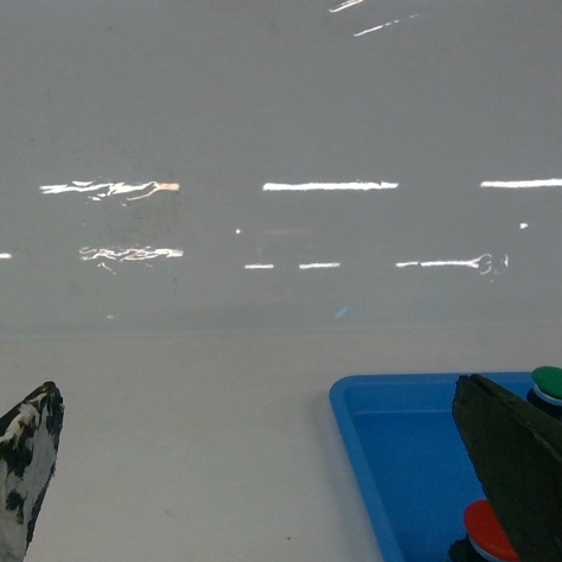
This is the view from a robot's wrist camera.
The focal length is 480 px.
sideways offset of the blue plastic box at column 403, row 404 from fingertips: 0.17 metres right.
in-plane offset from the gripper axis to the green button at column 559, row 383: 0.27 metres right, 0.20 metres down.
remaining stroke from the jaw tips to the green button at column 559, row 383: 0.22 metres.
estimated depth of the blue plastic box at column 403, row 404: 0.47 metres.
